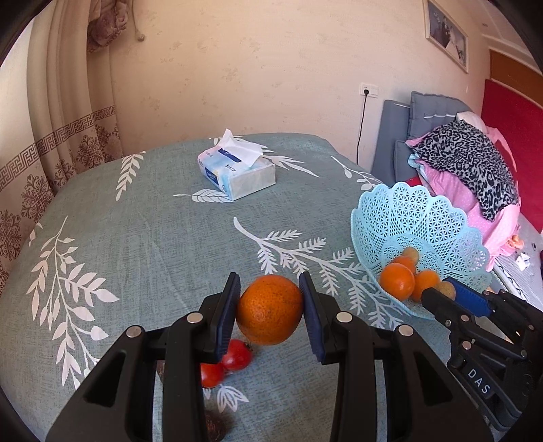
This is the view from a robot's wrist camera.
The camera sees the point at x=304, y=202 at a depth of 33.2 centimetres.
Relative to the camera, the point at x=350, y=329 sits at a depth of 6.9 centimetres.
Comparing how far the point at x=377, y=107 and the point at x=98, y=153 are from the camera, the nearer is the point at x=98, y=153.
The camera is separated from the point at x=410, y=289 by 16.2 centimetres.
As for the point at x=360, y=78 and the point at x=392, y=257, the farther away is the point at x=360, y=78.
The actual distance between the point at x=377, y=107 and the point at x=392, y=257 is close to 142.9 centimetres.
